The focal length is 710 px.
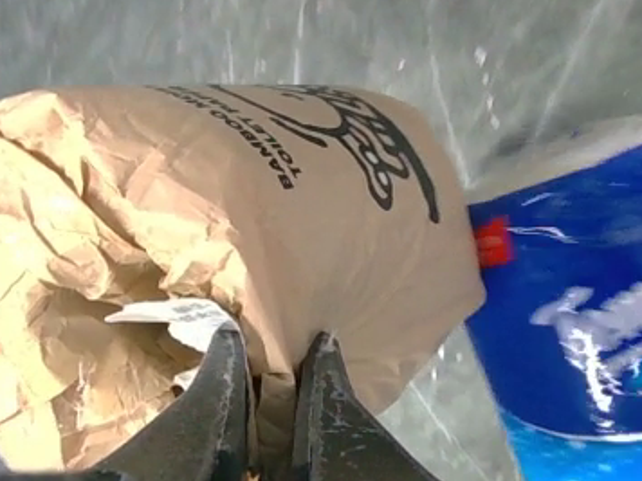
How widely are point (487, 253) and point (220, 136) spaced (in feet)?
0.36

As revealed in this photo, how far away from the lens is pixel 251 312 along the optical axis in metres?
0.13

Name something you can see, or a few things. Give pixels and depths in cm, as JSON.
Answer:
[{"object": "tan paper towel roll", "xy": [195, 211], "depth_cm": 12.6}]

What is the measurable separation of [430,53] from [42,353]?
24.9cm

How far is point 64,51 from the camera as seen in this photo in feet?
1.52

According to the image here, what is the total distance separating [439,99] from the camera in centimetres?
33.7

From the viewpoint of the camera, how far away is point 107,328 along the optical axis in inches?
5.75

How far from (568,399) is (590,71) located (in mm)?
151

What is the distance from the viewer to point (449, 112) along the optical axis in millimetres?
335

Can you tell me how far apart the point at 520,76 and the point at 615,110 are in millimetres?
44

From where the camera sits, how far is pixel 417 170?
0.18 meters

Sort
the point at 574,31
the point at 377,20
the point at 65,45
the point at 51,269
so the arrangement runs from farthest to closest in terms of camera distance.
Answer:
1. the point at 65,45
2. the point at 377,20
3. the point at 574,31
4. the point at 51,269

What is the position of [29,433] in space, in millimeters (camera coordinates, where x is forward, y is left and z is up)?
(146, 61, -40)

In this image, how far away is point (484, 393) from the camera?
0.35m

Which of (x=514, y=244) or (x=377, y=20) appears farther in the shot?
(x=377, y=20)

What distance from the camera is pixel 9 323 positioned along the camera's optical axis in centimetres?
14.2

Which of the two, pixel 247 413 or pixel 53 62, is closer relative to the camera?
pixel 247 413

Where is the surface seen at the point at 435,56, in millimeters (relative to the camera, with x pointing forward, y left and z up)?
(335, -54, 86)
